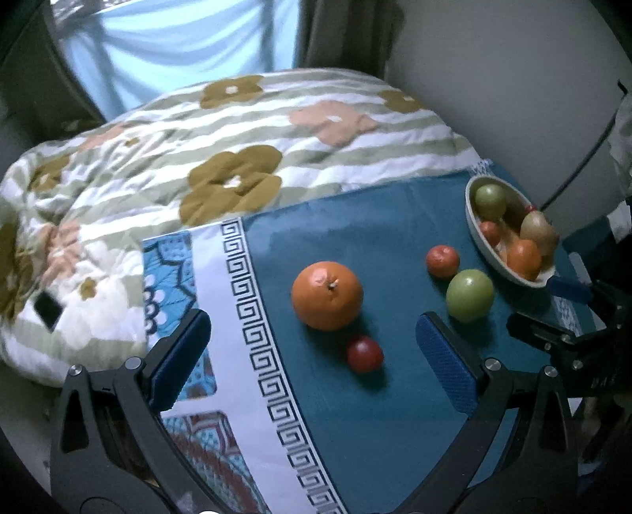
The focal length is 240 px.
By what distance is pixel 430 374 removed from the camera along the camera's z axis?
0.193 meters

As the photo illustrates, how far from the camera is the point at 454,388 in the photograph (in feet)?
0.217

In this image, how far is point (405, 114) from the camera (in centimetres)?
80.7

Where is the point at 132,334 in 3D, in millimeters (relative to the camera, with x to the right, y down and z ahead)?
(-346, 174, 341)

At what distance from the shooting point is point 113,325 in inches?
13.28

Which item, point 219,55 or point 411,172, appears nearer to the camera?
point 411,172

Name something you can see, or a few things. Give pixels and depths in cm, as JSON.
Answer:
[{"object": "small red tomato", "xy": [364, 354], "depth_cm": 18.3}, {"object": "small tangerine", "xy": [442, 260], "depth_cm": 23.2}, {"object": "white bowl", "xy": [474, 227], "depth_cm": 25.8}, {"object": "flowered quilt", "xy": [221, 158], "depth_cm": 59.6}, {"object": "green apple", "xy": [470, 295], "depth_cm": 19.5}]

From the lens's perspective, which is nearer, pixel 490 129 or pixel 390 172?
pixel 390 172

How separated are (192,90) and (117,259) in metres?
0.797

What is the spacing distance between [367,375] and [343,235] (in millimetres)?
152

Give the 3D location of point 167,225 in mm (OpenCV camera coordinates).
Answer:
(-341, -38, 489)

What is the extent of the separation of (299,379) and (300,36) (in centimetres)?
148.0

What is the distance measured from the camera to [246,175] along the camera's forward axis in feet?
1.887

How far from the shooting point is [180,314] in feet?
0.678

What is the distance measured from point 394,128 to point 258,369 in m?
0.824

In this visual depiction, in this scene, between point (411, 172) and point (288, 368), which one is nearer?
point (288, 368)

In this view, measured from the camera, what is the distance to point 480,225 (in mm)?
265

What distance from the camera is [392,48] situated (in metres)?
1.022
